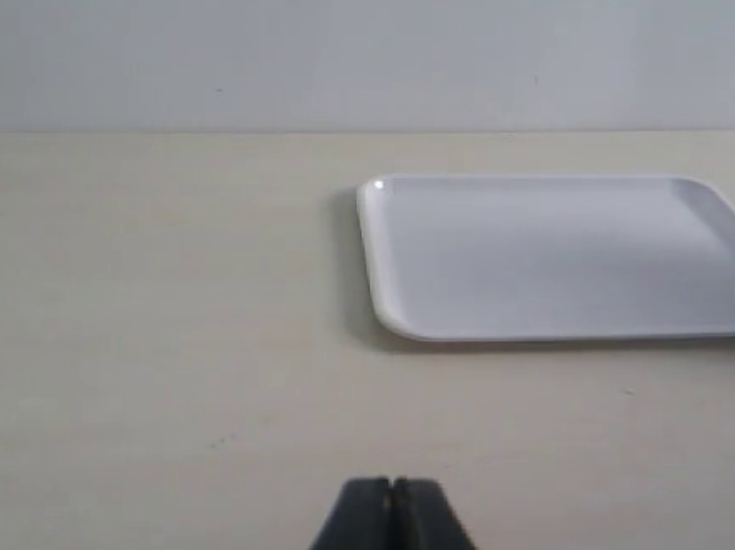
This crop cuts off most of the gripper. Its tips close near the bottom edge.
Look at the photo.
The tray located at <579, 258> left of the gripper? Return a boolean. False
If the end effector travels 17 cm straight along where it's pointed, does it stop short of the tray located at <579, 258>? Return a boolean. True
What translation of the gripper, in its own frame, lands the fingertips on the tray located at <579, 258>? Right 11.6 cm / down 7.3 cm / forward 39.7 cm
